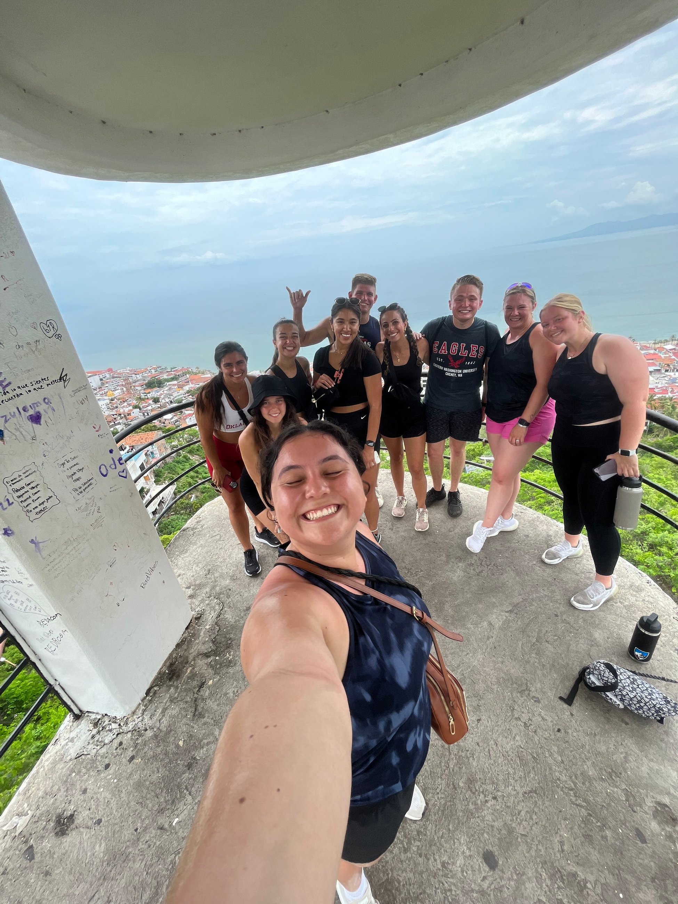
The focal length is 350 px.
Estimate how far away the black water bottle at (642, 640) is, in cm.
206.6
